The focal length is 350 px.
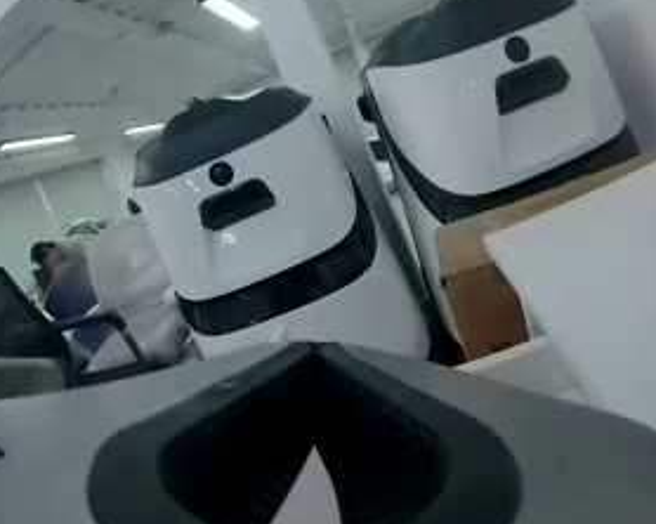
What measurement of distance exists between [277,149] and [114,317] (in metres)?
0.936

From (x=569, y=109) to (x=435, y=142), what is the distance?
0.294 meters

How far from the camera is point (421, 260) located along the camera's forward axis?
3.534 ft

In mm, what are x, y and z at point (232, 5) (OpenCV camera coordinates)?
(-888, -2272, 2597)

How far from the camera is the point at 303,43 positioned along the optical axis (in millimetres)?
1259

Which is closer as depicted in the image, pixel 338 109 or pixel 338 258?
pixel 338 258

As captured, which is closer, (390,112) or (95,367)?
(390,112)

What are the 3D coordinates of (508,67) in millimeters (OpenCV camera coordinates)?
(356, -358, 572)

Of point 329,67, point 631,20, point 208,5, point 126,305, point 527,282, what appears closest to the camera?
point 527,282

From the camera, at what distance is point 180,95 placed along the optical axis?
518.2 cm

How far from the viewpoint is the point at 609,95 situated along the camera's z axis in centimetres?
59.2

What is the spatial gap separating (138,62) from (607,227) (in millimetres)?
4719

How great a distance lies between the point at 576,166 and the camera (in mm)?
635

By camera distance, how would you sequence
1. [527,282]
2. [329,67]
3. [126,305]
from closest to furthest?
[527,282] < [329,67] < [126,305]

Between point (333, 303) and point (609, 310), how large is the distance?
0.668m

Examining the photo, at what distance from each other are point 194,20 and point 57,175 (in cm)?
430.6

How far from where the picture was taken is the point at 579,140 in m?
0.615

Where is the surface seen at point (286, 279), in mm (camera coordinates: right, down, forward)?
(-93, 41, 816)

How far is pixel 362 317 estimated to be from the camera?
864 millimetres

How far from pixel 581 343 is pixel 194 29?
14.336 feet

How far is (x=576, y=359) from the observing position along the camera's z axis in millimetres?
176

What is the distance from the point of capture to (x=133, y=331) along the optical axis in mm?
1406

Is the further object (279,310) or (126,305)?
(126,305)
